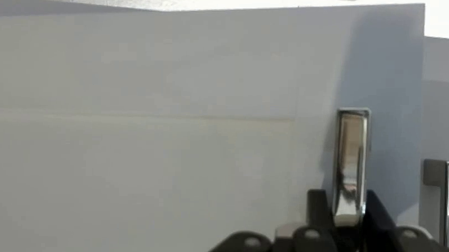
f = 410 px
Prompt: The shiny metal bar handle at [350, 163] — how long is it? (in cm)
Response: Maybe 4.3 centimetres.

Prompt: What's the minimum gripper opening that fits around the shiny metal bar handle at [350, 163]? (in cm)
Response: 1.1 centimetres wide.

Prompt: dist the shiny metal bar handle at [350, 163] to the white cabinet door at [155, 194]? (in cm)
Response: 14.8 centimetres

